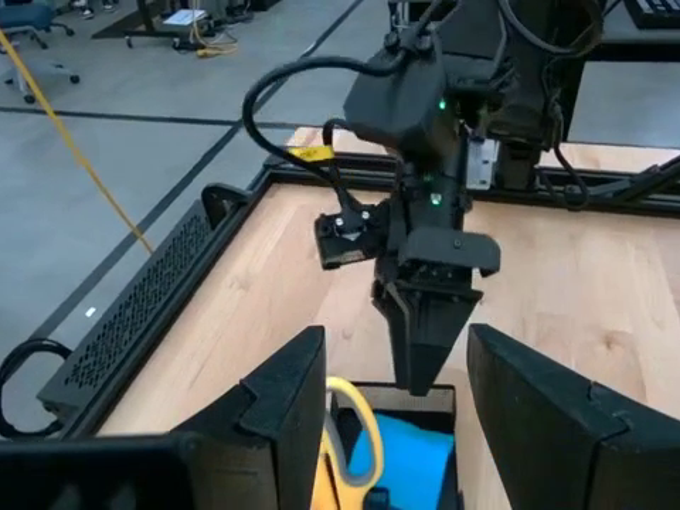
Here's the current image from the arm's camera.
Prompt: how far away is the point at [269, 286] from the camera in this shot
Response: 557 millimeters

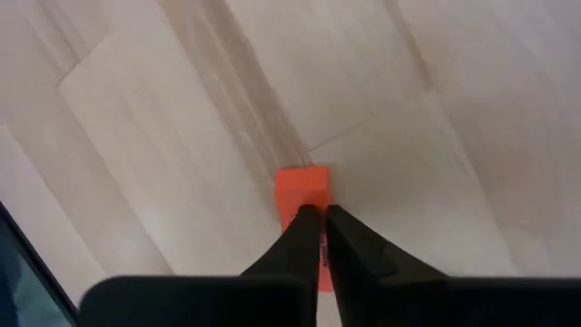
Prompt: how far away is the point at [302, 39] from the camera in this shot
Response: 95 millimeters

